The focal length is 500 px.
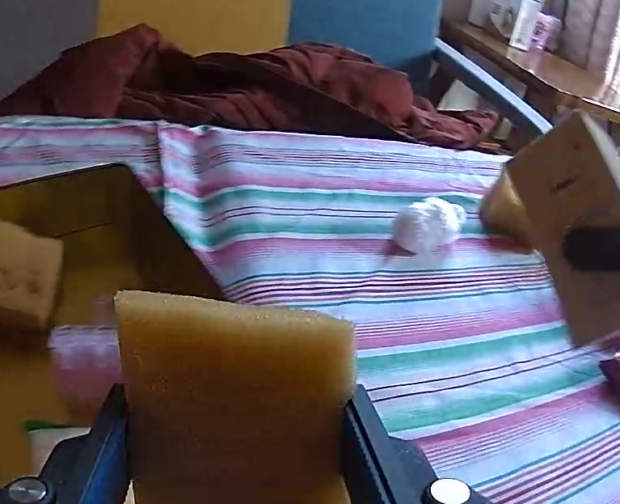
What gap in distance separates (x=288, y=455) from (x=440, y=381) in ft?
0.750

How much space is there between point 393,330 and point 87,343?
20.1cm

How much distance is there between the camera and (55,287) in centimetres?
27.0

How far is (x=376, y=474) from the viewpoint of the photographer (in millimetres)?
83

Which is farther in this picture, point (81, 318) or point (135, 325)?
point (81, 318)

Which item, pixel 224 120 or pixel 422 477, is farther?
pixel 224 120

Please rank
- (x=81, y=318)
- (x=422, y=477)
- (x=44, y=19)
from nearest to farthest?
(x=422, y=477)
(x=81, y=318)
(x=44, y=19)

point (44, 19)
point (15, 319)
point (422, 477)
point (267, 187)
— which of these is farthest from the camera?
point (44, 19)

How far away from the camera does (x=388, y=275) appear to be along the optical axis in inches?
14.97

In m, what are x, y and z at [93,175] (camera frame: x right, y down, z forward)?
(-0.145, -0.052, 0.311)

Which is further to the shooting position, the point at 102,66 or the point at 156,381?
the point at 102,66

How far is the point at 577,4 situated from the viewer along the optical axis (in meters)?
1.346

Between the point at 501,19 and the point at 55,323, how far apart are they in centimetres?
142.9

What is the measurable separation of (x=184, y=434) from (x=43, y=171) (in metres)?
0.365

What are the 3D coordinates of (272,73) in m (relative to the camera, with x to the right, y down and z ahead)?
(-0.043, -0.228, 0.605)

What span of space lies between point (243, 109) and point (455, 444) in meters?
0.450

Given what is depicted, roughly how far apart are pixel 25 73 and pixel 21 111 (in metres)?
0.424

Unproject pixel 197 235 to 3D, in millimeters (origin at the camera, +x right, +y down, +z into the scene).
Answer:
(-86, -13, 374)

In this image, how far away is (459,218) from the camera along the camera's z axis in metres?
0.419

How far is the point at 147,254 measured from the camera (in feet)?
1.037

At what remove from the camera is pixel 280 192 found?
42.9 centimetres

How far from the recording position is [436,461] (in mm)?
259

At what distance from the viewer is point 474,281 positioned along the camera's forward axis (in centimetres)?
40.6
